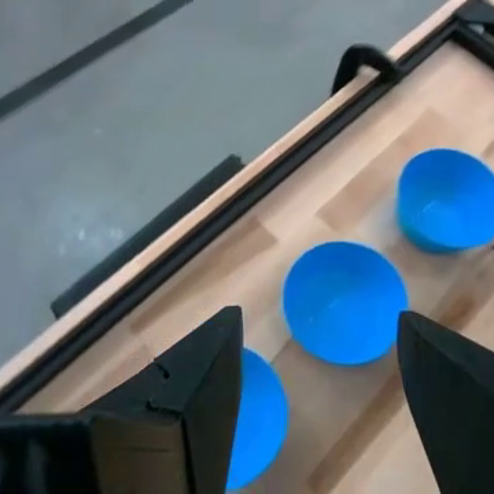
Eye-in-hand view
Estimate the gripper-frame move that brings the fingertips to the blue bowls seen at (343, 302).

Right: 2.0 in, down: 6.1 in and forward: 12.8 in

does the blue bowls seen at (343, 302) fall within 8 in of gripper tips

Nope

